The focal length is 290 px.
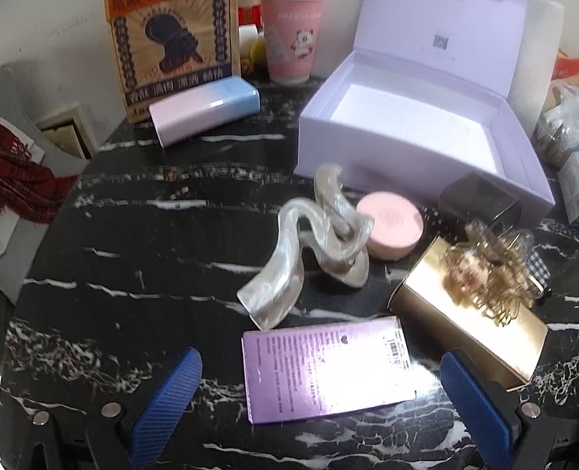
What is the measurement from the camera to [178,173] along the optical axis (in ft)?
0.848

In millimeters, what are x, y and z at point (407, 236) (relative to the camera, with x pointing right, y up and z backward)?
(79, 0, -183)

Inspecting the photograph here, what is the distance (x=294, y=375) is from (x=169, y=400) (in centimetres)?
7.4

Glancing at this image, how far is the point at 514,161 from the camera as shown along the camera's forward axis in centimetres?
24.2

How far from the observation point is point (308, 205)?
180 mm

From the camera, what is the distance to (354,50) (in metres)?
0.328

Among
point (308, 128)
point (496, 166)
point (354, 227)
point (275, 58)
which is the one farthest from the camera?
point (275, 58)

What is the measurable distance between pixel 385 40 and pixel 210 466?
47.0cm

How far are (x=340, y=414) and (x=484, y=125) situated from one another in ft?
1.356

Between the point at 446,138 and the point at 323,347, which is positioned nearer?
the point at 323,347

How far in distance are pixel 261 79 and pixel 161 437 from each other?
435 mm

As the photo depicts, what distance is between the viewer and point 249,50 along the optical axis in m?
0.398

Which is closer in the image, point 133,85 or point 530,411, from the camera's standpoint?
point 530,411

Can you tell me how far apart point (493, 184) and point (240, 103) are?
0.842 ft

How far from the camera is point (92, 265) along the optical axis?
7.79 inches

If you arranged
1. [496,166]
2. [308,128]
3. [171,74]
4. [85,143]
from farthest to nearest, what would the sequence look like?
1. [85,143]
2. [171,74]
3. [496,166]
4. [308,128]

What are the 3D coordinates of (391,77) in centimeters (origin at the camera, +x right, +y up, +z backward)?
(13.4, 22.4, -33.9)

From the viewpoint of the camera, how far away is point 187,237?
0.212 meters

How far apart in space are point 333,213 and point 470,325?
0.108m

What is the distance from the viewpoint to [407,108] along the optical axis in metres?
0.333

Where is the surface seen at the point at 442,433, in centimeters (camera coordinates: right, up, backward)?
(8.9, -11.7, -12.3)

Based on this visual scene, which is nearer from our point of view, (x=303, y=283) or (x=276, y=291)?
(x=276, y=291)

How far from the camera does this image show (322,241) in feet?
0.541
